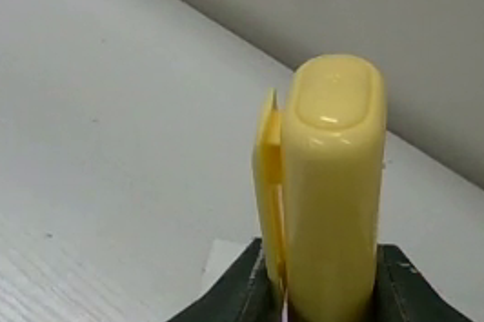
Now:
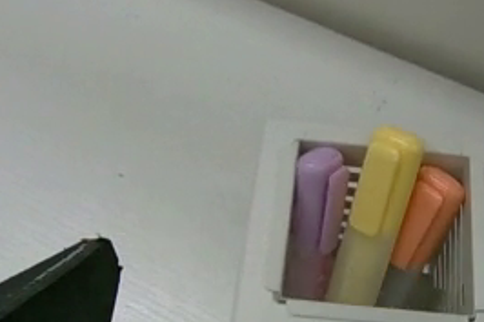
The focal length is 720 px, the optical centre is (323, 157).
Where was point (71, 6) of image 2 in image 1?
[33, 18]
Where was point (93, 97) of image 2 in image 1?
[37, 132]
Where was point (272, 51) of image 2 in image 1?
[253, 106]
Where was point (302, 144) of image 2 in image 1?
hidden
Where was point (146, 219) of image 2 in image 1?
[71, 294]
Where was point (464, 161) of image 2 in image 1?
out of view
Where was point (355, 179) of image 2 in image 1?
out of view
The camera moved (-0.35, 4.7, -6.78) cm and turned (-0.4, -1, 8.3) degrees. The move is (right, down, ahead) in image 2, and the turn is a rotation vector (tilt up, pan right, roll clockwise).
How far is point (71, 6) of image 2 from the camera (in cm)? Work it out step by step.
In image 1: (33, 18)
Lens distortion: small
Corrected for the turn = (33, 18) rotated by (0.4, 1, -8.3) degrees = (30, 56)
Disparity in y = 56 - 6 = 50 px
Pixels from centre = 56 - 157 = -101 px
Depth = (focal length * move down - pixels from centre * move ahead) / disparity = (720 * 4.7 - (-101) * (-6.78)) / 50 = (3384 - 684.78) / 50 = 2699.22 / 50 = 54.0 cm
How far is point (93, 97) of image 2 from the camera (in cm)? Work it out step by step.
In image 1: (37, 132)
Lens distortion: small
Corrected for the turn = (37, 132) rotated by (0.4, 1, -8.3) degrees = (50, 168)
Disparity in y = 168 - 97 = 71 px
Pixels from centre = 168 - 157 = 11 px
Depth = (focal length * move down - pixels from centre * move ahead) / disparity = (720 * 4.7 - 11 * (-6.78)) / 71 = (3384 - (-74.58)) / 71 = 3458.58 / 71 = 48.7 cm
